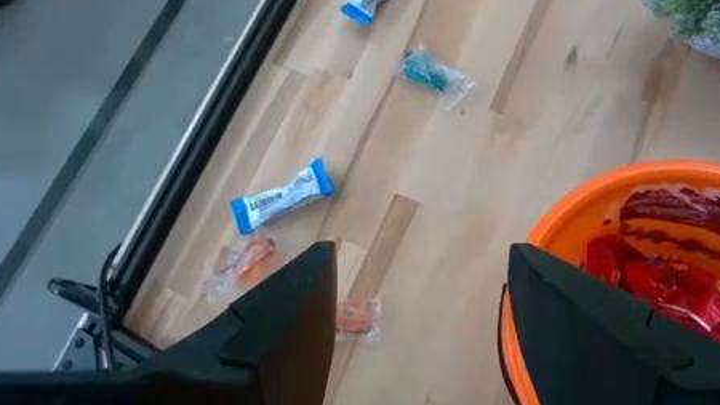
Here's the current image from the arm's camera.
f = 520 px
### Panning which way, left or right, would carry the orange bucket located at (695, 210) out of view before it ever reaches the centre?
(A) right
(B) left
(B)

### If the robot grabbed at the view's centre and missed the orange bucket located at (695, 210), which way should the next attempt move, right or left?
(A) left
(B) right
(B)

